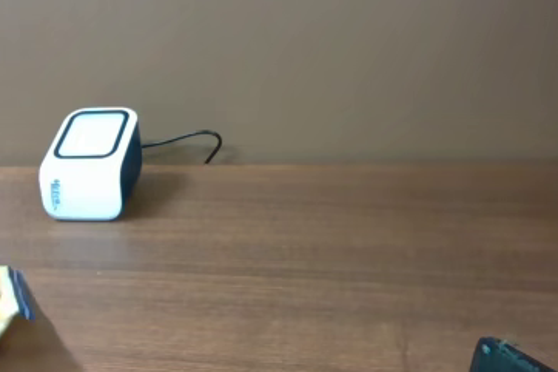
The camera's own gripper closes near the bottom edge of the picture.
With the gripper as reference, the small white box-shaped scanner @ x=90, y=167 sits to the left.
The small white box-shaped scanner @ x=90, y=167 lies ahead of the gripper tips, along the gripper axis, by 396 millimetres.
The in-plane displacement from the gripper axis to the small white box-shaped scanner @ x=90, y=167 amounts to 144 millimetres to the left and 133 millimetres down.
